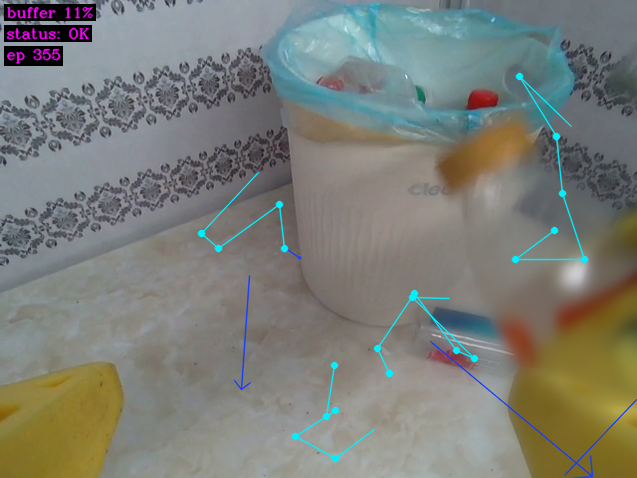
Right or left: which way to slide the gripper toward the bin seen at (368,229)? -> right
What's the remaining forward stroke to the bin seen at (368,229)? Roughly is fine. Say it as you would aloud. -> twenty-seven centimetres
